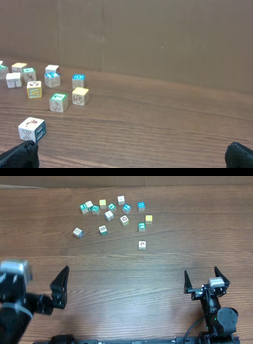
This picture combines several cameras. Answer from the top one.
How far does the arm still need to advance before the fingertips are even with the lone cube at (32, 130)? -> 18 cm.
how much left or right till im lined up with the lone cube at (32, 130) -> Left 18 cm.
